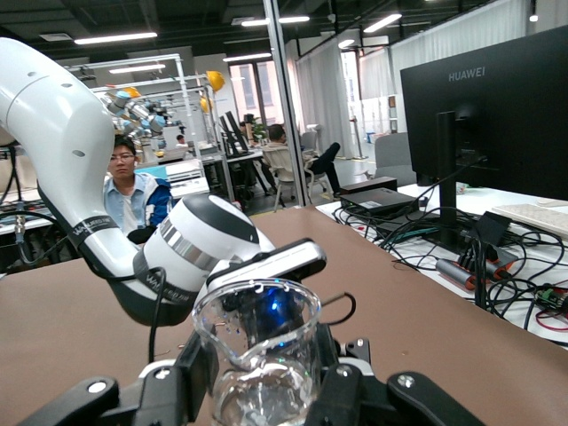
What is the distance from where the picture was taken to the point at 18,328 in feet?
2.587

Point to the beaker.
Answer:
(259,345)

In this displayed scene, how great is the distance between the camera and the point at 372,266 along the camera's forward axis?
806 millimetres

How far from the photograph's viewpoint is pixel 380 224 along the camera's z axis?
1016mm

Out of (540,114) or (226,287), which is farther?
(540,114)

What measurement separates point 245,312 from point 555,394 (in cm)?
45.5

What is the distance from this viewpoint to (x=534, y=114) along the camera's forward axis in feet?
2.194

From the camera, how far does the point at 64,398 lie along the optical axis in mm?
101

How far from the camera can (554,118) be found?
0.639 meters

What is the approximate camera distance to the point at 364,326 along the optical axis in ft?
1.955

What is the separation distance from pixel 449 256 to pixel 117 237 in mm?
713

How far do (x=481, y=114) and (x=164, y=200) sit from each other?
1.654 m

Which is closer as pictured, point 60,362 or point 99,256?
point 99,256

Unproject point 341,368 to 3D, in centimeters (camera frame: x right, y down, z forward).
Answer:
(1.9, 5.2, 11.6)

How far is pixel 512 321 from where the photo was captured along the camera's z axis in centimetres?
54.9

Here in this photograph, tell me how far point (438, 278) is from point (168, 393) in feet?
2.353

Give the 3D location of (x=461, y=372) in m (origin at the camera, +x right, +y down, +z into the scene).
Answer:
(0.238, 0.215, 0.463)

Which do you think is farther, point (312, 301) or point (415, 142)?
point (415, 142)
